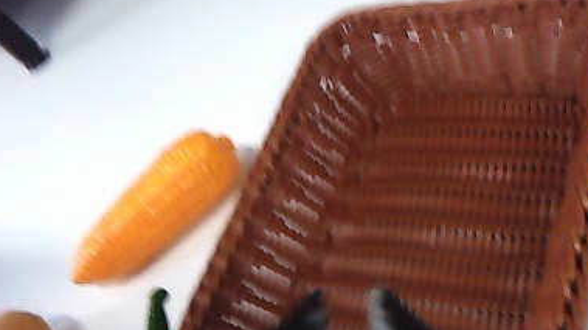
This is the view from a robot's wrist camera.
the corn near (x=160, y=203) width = 2 inches
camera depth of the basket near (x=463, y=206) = 15 inches
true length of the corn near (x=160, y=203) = 5 inches
